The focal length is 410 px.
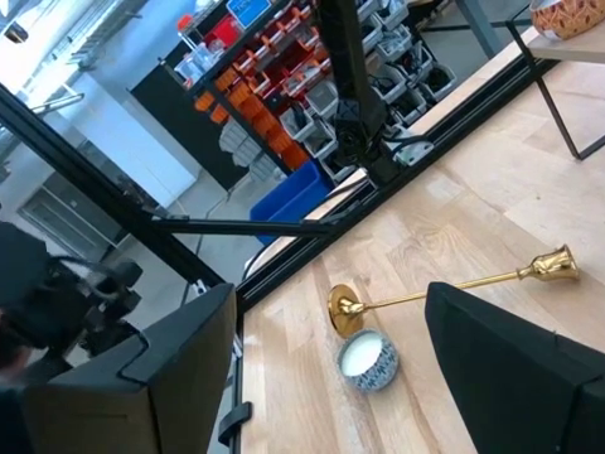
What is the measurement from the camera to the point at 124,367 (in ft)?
0.200

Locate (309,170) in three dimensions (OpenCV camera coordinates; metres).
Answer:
(0.040, -0.339, 2.475)

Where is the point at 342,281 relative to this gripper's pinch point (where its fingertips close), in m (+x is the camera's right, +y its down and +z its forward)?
(0.051, 0.062, 0.496)

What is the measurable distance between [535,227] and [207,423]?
44.1cm

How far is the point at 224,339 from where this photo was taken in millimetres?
92

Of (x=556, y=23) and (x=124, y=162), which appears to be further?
(x=124, y=162)

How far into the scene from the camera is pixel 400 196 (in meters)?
0.669

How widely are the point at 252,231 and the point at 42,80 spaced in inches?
187.88

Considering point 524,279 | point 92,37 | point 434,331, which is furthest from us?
point 92,37

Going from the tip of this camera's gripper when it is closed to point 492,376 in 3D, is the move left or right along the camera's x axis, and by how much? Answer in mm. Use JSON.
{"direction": "right", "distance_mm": 28}

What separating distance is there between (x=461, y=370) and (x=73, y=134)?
5.330m

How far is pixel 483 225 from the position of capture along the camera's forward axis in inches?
19.23

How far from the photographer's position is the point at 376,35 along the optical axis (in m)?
2.088

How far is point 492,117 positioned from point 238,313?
0.538 meters

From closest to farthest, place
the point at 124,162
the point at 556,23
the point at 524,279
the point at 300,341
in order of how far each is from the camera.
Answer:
1. the point at 556,23
2. the point at 524,279
3. the point at 300,341
4. the point at 124,162

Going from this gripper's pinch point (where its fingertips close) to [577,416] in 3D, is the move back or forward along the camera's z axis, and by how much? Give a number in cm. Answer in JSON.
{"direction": "back", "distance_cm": 5.2}

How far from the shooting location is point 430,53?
2219mm

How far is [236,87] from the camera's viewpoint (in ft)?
8.167

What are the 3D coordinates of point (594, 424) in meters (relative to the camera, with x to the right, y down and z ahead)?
(0.039, 0.026, 0.054)

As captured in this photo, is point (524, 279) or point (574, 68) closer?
point (524, 279)

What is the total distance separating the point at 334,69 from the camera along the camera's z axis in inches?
22.77

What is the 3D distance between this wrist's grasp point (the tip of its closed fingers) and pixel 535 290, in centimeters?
34.5

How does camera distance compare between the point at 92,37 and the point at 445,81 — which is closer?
the point at 445,81

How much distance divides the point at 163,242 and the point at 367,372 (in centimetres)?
41.9

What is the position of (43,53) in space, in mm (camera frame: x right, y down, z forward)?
(-2475, -1656, 3795)

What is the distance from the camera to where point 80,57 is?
4338 mm

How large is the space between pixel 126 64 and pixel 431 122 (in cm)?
454.2
